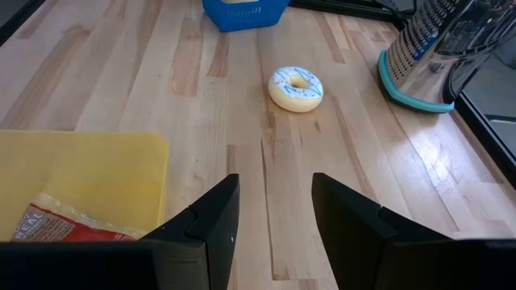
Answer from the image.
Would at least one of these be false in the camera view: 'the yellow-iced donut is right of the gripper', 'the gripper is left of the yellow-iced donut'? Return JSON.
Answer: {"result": "no"}
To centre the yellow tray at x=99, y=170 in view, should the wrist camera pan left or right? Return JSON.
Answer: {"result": "left"}
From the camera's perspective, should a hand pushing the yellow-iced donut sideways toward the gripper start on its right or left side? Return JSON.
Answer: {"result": "right"}
